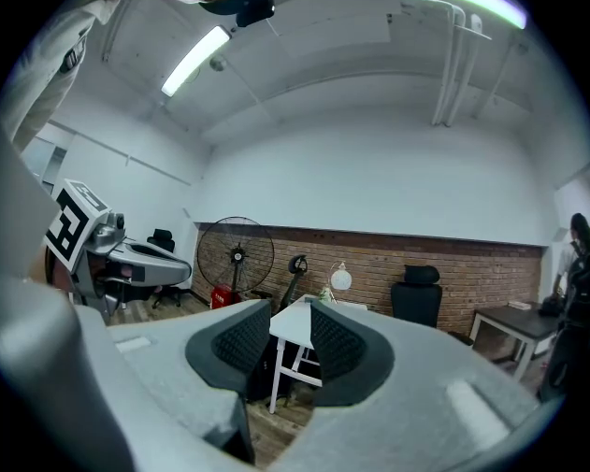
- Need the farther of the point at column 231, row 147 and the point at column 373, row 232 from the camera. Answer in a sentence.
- Between the point at column 373, row 232 and the point at column 231, row 147, the one that lies farther from the camera is the point at column 231, row 147.
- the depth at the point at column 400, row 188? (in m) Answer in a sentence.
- The camera sees the point at column 400, row 188 at a depth of 1.12m.
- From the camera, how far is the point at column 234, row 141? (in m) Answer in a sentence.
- The z-distance from the camera to the point at column 234, row 141 is 2.28m.
